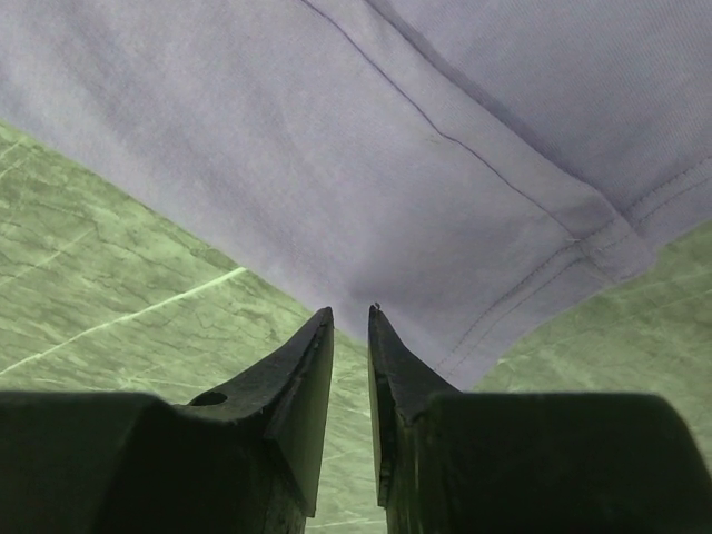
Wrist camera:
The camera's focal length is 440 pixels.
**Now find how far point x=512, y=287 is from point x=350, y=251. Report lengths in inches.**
2.4 in.

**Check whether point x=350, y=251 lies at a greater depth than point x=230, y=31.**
Yep.

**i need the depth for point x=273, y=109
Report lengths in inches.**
5.3 in.

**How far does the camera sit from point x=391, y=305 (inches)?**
6.9 in.

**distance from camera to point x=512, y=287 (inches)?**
6.4 in.

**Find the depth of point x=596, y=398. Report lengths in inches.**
1.3 in.

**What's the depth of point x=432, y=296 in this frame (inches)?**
6.7 in.

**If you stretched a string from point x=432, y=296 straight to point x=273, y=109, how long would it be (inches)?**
3.5 in.

